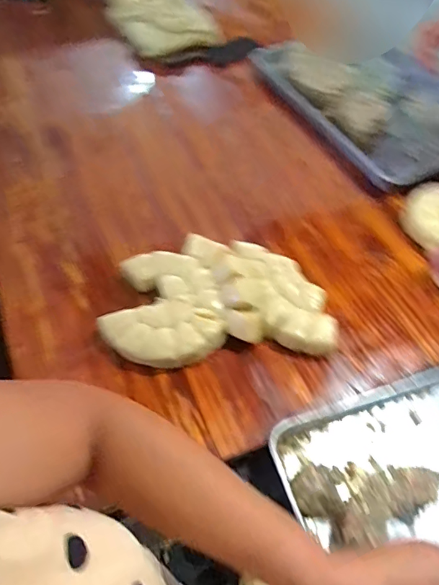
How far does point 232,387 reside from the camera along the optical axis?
2.370ft

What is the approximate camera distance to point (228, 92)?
1.229m

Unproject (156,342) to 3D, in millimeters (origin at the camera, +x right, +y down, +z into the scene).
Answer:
(-100, 79, 721)

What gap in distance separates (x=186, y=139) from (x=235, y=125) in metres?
0.147

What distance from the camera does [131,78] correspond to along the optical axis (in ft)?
4.201

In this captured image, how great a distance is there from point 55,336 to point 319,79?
0.981 m

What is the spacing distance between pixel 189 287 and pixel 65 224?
1.089 feet

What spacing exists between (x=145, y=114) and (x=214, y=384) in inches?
29.61

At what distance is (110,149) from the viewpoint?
109.1cm

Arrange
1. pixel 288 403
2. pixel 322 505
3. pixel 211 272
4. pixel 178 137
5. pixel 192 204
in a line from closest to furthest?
pixel 322 505
pixel 288 403
pixel 211 272
pixel 192 204
pixel 178 137

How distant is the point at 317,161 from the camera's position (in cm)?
101.0

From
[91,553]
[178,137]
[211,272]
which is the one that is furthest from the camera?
[178,137]

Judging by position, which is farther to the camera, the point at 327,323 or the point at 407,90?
the point at 407,90

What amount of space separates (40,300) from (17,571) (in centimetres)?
64.1

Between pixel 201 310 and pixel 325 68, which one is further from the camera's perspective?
pixel 325 68

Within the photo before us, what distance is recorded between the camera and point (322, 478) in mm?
621

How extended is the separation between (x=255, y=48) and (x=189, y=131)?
36.3 cm

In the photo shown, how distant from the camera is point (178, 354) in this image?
719 mm

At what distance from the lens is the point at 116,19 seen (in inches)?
51.50

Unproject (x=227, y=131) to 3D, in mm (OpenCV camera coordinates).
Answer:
(22, -426, 1195)

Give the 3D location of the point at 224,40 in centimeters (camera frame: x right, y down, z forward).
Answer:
(1.6, -74.5, 134.0)

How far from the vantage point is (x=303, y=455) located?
69.2 centimetres

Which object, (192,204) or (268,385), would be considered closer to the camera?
(268,385)
